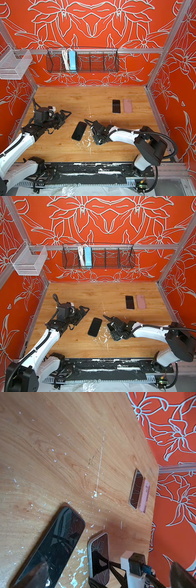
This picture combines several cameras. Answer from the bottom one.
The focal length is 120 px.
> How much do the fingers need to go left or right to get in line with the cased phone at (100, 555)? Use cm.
1.4 cm to the left
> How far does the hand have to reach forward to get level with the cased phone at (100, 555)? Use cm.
17.6 cm
